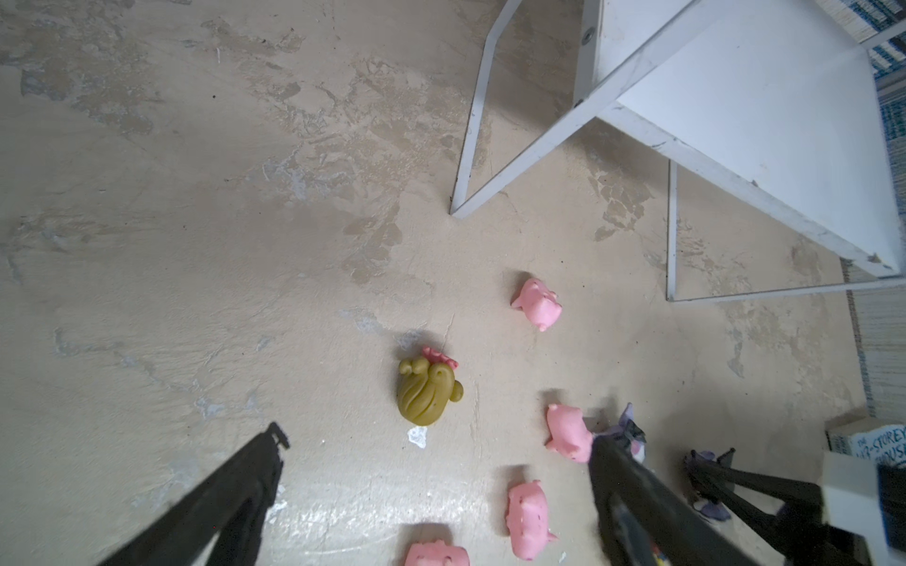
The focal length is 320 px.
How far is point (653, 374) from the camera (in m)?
0.348
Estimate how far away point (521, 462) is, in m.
0.276
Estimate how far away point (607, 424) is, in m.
0.315
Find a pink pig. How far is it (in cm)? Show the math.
Pixel: (536, 299)
Edge pixels: (521, 289), (556, 319)
Size in the image = sqrt((556 - 521)^2 + (319 - 289)^2) = 46 px
Actual size ≈ 3.8 cm
Depth = focal length * actual size / size in the image = 320 * 3.8 / 46 = 26.4 cm
